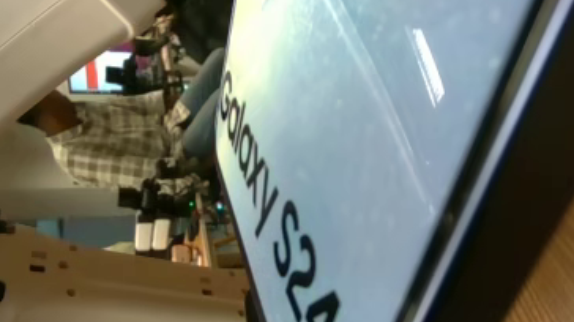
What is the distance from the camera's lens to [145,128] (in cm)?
206.2

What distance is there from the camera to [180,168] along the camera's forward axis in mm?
1873

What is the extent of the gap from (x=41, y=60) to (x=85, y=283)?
151mm

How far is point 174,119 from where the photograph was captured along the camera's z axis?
207.8 centimetres

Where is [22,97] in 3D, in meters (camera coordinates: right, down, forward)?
(-0.100, -0.024, 0.196)

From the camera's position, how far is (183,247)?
74.04 inches

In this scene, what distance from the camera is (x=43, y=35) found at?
0.185m

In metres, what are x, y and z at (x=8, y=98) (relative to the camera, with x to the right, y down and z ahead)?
(-0.105, -0.023, 0.195)

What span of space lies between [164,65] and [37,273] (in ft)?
7.509

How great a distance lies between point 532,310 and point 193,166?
1.636 m

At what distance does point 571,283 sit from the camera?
1.060ft

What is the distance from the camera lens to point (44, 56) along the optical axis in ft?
0.619

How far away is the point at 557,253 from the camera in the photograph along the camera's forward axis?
33.4 cm

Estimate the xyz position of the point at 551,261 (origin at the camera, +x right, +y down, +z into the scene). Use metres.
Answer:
(0.177, 0.067, 0.340)

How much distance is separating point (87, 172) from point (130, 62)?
2.607 feet

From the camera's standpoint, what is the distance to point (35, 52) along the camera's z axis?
188mm
